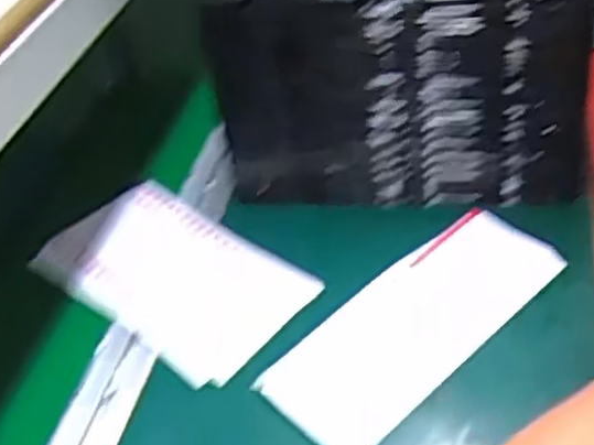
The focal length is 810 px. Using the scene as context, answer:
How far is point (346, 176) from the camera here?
0.633m

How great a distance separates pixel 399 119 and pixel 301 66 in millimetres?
83

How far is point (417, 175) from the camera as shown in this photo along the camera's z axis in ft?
2.025

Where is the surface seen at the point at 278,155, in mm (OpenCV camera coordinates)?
(-14, -54, 648)

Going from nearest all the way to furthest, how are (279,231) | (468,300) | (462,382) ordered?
(462,382), (468,300), (279,231)

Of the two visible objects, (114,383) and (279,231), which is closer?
(114,383)

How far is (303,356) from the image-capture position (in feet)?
1.767

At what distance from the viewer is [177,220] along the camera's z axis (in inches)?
26.42

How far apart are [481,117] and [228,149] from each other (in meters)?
0.207

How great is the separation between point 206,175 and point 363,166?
139mm

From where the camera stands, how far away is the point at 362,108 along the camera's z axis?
1.942 feet

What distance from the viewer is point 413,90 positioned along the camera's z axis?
56.9 cm

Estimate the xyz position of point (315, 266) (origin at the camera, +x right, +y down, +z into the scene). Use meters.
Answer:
(0.015, 0.031, 0.598)

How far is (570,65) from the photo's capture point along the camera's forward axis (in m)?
0.538

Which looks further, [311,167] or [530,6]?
[311,167]

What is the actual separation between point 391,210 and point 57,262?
0.261m

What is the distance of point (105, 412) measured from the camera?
0.548 m

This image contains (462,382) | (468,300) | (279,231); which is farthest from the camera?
(279,231)

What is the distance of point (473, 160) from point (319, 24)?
0.519 feet

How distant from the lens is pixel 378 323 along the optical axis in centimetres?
55.6

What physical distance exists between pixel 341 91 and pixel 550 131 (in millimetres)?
156

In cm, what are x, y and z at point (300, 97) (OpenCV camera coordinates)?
(0.3, -9.2, 59.4)
